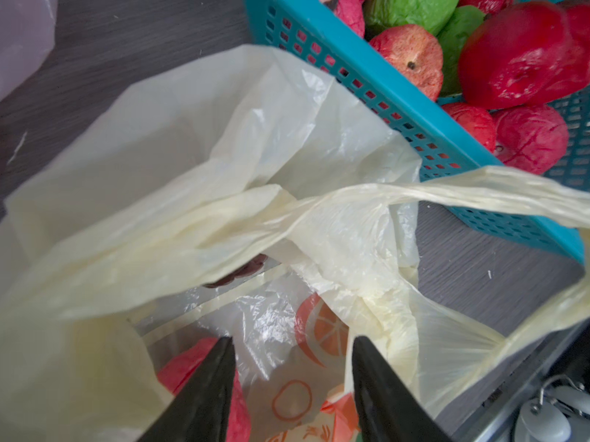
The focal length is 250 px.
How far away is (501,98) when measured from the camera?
175 mm

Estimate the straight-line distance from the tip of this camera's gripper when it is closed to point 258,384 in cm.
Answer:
12.2

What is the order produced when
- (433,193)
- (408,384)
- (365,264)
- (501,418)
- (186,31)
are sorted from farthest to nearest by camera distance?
(501,418), (186,31), (408,384), (365,264), (433,193)

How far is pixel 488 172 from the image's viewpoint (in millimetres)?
99

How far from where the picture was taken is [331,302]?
16.3 cm

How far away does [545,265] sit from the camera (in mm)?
292

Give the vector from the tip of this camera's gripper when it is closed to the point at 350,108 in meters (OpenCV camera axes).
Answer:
(0.028, -0.095, 0.013)

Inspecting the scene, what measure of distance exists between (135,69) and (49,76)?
2.16 inches

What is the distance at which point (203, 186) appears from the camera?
0.068 metres

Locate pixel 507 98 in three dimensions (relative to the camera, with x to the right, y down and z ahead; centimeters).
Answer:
(14.7, -8.0, 17.4)

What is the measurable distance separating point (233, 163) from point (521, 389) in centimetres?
36.6

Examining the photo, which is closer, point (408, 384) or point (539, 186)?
point (539, 186)

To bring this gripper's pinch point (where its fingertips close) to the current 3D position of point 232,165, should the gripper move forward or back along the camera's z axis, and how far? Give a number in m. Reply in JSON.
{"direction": "back", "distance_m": 0.025}

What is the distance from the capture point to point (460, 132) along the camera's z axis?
124 millimetres

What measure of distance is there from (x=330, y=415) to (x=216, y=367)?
12.3 cm

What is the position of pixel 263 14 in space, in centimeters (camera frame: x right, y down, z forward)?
(-1.9, -11.2, 13.9)

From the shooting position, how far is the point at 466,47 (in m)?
0.181

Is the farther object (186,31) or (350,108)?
(186,31)

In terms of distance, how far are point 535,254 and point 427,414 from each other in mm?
328

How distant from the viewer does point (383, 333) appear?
0.160 metres

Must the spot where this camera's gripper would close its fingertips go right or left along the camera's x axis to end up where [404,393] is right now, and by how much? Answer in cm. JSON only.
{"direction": "right", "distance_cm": 3.2}

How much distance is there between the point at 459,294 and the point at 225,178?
0.893ft

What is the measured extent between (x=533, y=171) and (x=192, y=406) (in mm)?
288

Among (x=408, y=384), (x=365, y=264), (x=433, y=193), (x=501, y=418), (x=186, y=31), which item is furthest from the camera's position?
(x=501, y=418)

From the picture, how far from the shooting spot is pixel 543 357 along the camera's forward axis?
0.281 meters

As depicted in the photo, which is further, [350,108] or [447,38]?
[447,38]

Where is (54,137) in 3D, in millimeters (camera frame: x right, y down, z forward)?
(-166, -54, 163)
